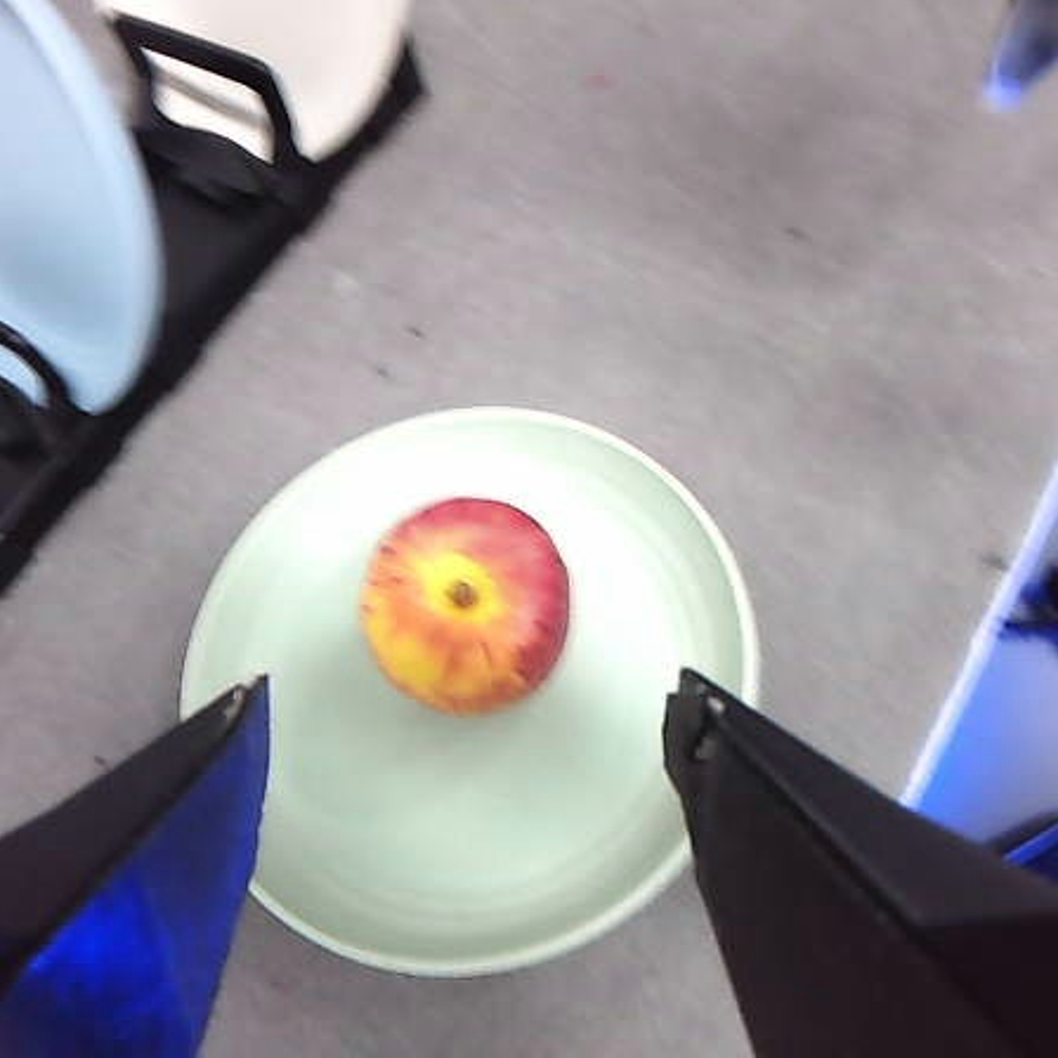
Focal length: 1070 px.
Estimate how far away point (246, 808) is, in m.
0.118
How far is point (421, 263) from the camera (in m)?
0.496
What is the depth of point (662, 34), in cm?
53.1
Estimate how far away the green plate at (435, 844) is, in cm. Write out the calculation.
True size ≈ 20.0 cm
Edge pixels: (378, 433), (579, 942)
Size in the image = sqrt((579 - 378)^2 + (942 - 433)^2) = 547 px
Depth = focal length * true size / size in the image = 1070 * 20.0 / 547 = 39.1 cm
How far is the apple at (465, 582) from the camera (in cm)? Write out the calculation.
True size ≈ 6.8 cm
Edge pixels: (465, 499), (465, 712)
Size in the image = 712 - 499 = 213 px
Depth = focal length * true size / size in the image = 1070 * 6.8 / 213 = 34.2 cm
